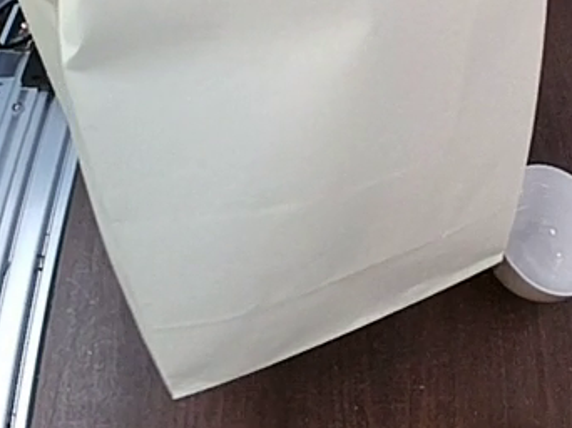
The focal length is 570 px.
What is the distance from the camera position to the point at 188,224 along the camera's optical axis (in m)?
0.224

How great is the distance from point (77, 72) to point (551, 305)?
0.443 metres

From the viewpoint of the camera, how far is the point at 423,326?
1.473 ft

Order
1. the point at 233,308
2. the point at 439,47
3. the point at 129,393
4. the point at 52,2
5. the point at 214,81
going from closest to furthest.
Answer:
the point at 52,2 → the point at 214,81 → the point at 439,47 → the point at 233,308 → the point at 129,393

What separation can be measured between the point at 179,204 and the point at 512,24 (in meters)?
0.160

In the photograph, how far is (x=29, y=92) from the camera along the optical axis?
20.27 inches

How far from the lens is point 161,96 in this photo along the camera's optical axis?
187 mm

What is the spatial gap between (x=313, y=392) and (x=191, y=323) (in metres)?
0.191

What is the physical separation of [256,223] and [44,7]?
0.117 metres

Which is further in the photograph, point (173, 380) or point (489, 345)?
point (489, 345)

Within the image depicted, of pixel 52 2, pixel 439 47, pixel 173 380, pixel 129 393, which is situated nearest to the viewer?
pixel 52 2

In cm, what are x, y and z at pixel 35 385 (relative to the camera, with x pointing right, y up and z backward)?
(-18.9, -13.4, -39.4)

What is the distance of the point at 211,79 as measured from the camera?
188 mm

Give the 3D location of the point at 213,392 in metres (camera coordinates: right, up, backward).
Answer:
(-0.052, -0.134, -0.409)

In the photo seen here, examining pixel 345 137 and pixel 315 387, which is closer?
pixel 345 137

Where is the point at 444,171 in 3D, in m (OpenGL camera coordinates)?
(0.074, 0.019, -0.259)

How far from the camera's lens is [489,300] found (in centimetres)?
46.5

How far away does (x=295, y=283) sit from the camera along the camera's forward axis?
26.3 cm

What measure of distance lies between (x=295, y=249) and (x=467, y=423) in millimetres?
266

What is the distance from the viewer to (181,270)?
23.7 centimetres

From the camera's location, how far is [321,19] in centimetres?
18.6

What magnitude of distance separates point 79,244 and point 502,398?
14.65 inches

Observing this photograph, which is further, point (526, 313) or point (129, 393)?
point (526, 313)
